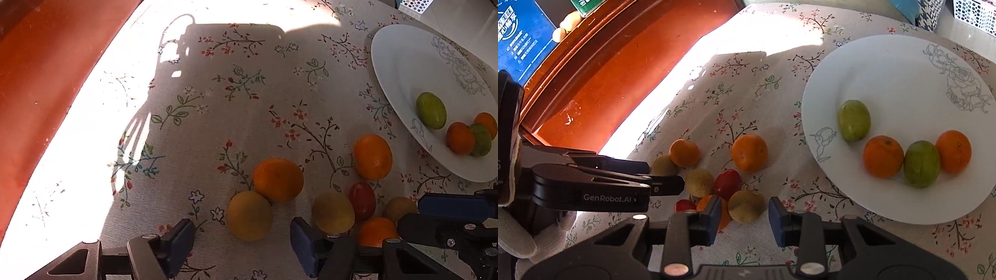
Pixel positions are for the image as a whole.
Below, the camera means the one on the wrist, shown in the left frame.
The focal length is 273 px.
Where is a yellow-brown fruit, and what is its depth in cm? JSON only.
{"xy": [250, 215], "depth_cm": 15.3}
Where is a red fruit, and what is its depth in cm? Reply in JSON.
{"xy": [362, 200], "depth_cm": 16.9}
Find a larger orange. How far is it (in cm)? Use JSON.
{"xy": [372, 157], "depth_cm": 17.1}
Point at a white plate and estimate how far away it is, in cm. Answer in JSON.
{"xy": [400, 60], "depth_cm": 24.6}
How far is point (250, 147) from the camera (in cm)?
19.5
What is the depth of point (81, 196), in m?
0.168
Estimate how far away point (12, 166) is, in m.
0.154
